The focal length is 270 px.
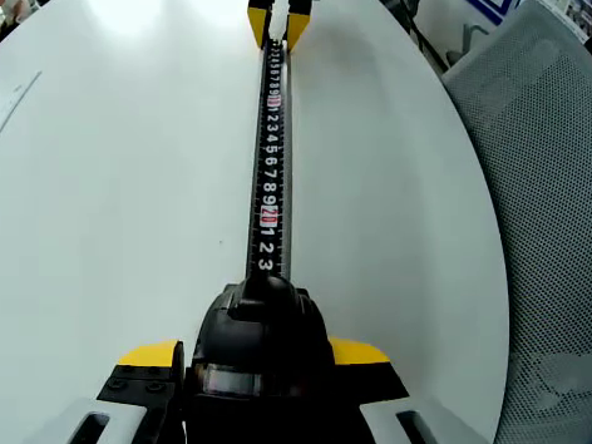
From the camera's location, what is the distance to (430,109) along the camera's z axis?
9.39 inches

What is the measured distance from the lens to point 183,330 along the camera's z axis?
13.6 centimetres

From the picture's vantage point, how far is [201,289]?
0.147m

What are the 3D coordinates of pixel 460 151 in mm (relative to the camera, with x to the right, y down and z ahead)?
(166, -68, 222)

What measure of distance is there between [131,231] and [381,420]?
173 millimetres

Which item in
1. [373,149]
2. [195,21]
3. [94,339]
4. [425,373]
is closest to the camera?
[94,339]

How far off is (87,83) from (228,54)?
0.175 meters

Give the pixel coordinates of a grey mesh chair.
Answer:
(556,183)

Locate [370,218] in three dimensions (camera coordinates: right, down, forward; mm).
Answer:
(52, -2, 179)

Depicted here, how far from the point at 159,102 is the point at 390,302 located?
0.247 metres

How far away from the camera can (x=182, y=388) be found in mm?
68

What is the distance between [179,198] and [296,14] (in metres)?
0.208

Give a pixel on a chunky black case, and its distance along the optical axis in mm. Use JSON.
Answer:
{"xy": [255, 396], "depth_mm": 61}

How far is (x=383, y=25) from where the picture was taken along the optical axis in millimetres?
312

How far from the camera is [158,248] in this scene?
0.499 feet

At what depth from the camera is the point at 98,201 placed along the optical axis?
0.158 m

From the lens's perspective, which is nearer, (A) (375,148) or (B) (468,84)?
(A) (375,148)

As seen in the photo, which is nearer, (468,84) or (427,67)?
(468,84)

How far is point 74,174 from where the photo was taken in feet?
0.534
